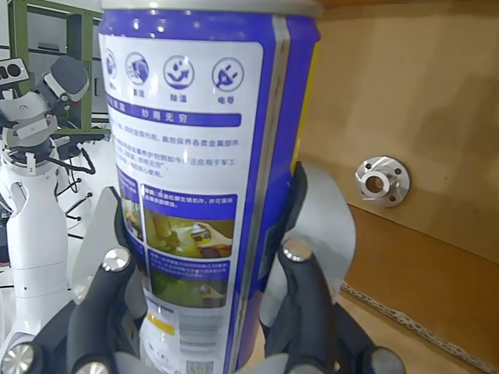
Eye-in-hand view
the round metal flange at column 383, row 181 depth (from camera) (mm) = 310
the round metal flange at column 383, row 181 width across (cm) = 5.2
